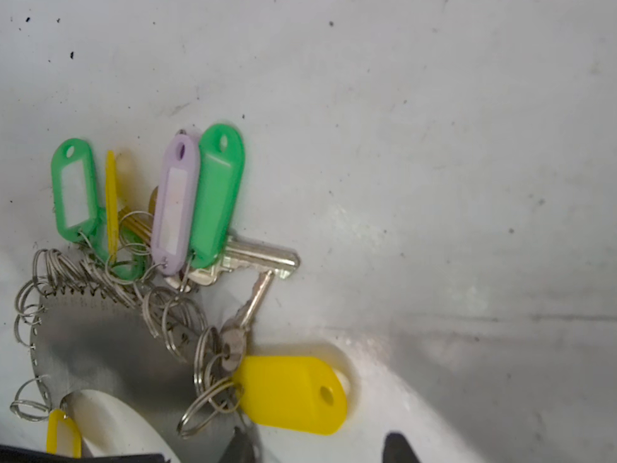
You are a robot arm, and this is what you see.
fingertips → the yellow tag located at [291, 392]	0.04 m
